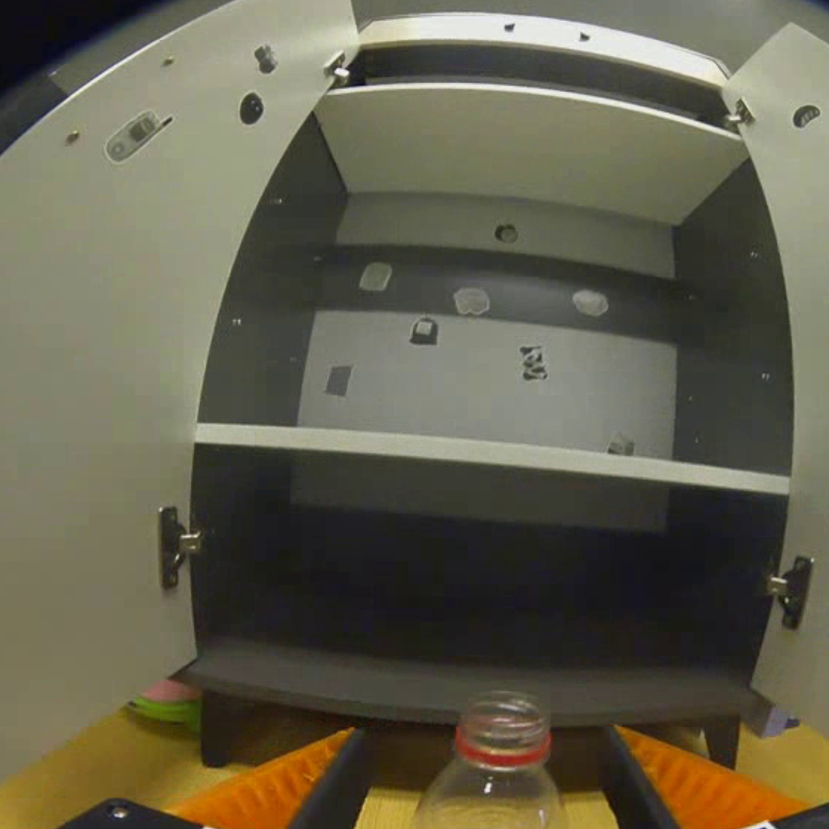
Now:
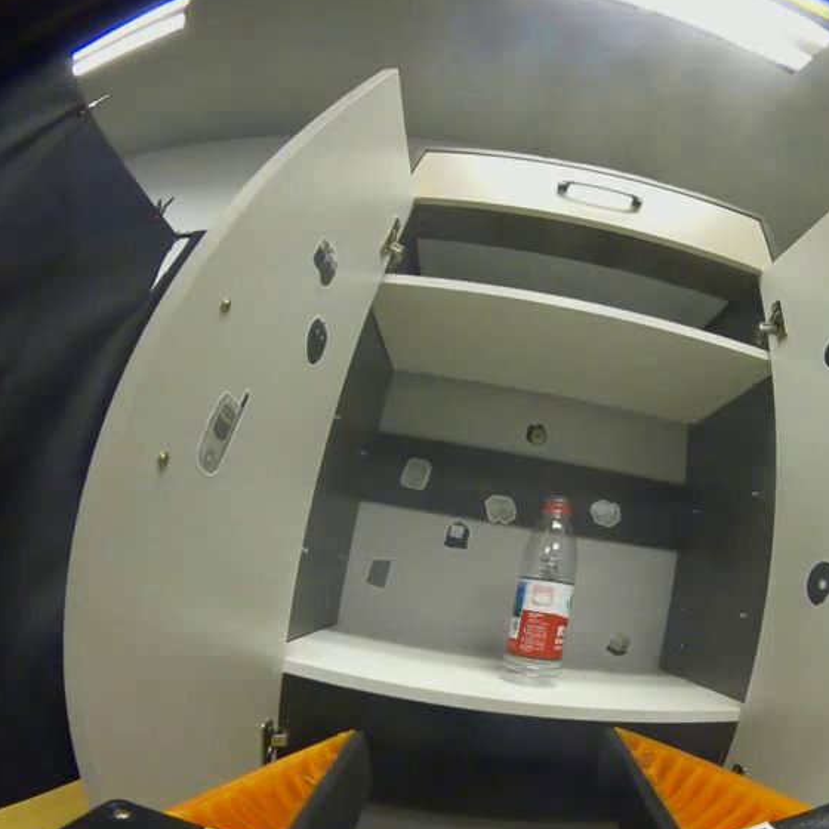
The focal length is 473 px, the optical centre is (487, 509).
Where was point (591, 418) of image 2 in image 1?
[565, 219]
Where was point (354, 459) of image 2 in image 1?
[306, 264]
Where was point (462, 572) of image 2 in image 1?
[433, 372]
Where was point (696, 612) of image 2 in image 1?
[706, 399]
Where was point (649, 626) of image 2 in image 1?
[654, 428]
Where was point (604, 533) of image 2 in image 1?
[591, 323]
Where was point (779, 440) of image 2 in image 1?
[767, 195]
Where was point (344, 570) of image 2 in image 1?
[300, 381]
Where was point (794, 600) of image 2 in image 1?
[826, 325]
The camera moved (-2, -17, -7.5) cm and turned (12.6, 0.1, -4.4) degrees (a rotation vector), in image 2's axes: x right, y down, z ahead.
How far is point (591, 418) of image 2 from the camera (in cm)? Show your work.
Same point in image 1: (565, 219)
Lens distortion: too large to triangulate
Depth ≈ 72.5 cm
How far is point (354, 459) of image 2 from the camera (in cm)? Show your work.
Same point in image 1: (306, 264)
Lens distortion: too large to triangulate
Depth ≈ 59.8 cm
